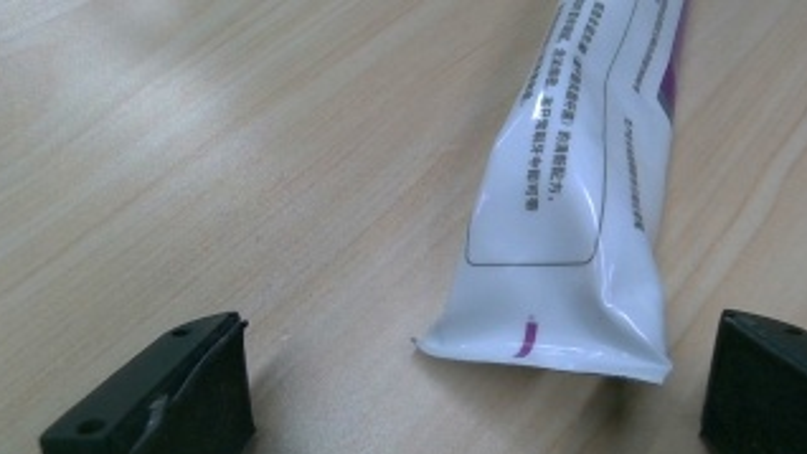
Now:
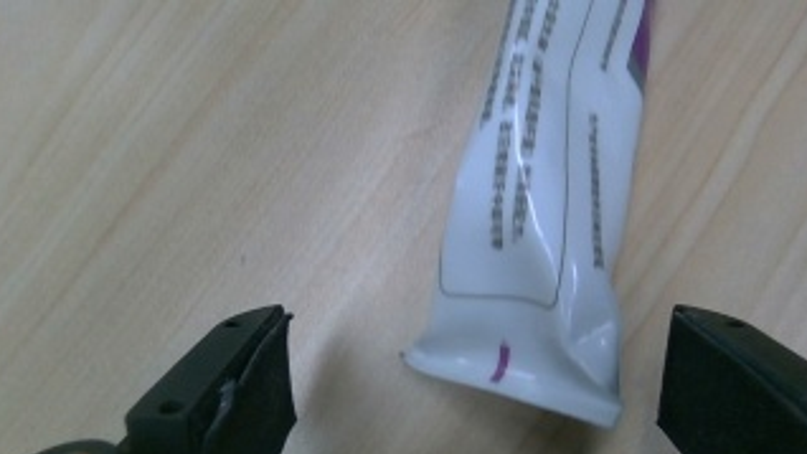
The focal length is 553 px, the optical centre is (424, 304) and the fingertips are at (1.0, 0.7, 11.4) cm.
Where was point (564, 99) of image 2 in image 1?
[602, 95]
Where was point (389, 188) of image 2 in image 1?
[417, 193]
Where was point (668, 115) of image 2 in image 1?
[694, 160]
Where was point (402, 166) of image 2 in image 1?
[434, 175]
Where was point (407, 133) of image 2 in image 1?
[441, 151]
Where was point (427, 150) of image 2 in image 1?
[460, 165]
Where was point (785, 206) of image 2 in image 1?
out of view
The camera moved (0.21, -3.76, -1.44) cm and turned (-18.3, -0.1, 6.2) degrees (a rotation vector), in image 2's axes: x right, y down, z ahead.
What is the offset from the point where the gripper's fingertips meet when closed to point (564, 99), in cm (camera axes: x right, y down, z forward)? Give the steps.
Match in image 1: (602, 95)
Lens distortion: small
Corrected for the turn = (602, 95) rotated by (18.3, 0.1, -6.2) degrees = (601, -168)
Disparity in y = -168 − 99 = -267 px
Pixels from centre = -168 − 304 = -472 px
Depth = (focal length × move down − pixels from centre × move ahead) ÷ disparity = (553 × (-3.76) − (-472) × (-1.44)) ÷ (-267) = (-2079.28 − 679.68) ÷ (-267) = -2758.96 ÷ (-267) = 10.3 cm
Right of the camera = (x − centre x) × depth ÷ focal length = (564 − 424) × 10.3 ÷ 553 = 2.6 cm
Down from the camera = (y − centre y) × depth ÷ focal length = (99 − 304) × 10.3 ÷ 553 = -3.8 cm
From the fingertips = (right, down, depth) − fingertips = (2.6, -3.8, 10.3) − (1.0, 0.7, 11.4) = (1.6, -4.5, -1.1) cm
Between the fingers? no
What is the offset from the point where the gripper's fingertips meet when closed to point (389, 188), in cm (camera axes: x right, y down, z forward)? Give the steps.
Match in image 1: (417, 193)
Lens distortion: small
Corrected for the turn = (417, 193) rotated by (18.3, 0.1, -6.2) degrees = (393, -9)
Disparity in y = -9 − 188 = -197 px
Pixels from centre = -9 − 304 = -313 px
Depth = (focal length × move down − pixels from centre × move ahead) ÷ disparity = (553 × (-3.76) − (-313) × (-1.44)) ÷ (-197) = (-2079.28 − 450.72) ÷ (-197) = -2530 ÷ (-197) = 12.8 cm
Right of the camera = (x − centre x) × depth ÷ focal length = (389 − 424) × 12.8 ÷ 553 = -0.8 cm
Down from the camera = (y − centre y) × depth ÷ focal length = (188 − 304) × 12.8 ÷ 553 = -2.7 cm
From the fingertips = (right, down, depth) − fingertips = (-0.8, -2.7, 12.8) − (1.0, 0.7, 11.4) = (-1.8, -3.4, 1.4) cm
Between the fingers? no
